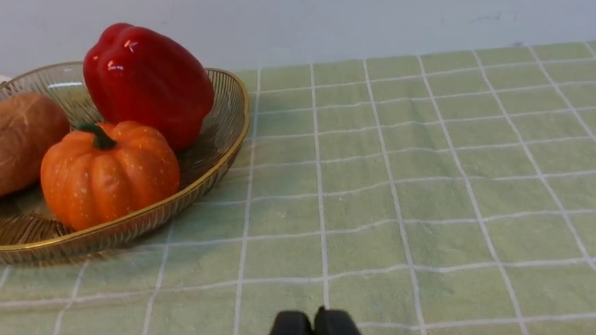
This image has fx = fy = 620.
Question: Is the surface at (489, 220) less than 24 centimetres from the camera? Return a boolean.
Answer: False

